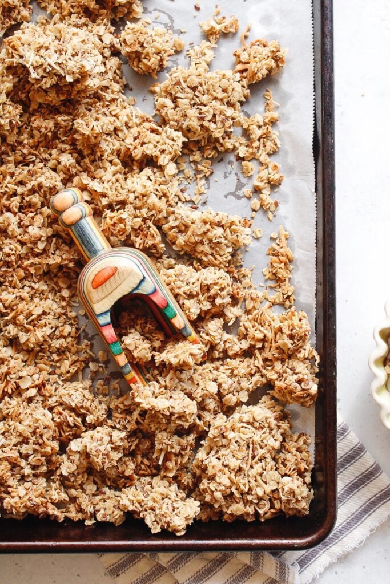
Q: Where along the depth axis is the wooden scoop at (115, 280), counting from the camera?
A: 61.8 centimeters
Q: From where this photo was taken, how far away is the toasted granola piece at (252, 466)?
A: 63.6 centimeters
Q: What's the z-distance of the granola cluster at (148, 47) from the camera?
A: 66.1 centimeters
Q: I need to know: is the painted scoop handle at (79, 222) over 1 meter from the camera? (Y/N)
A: N
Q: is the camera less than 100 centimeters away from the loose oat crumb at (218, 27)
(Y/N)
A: Y
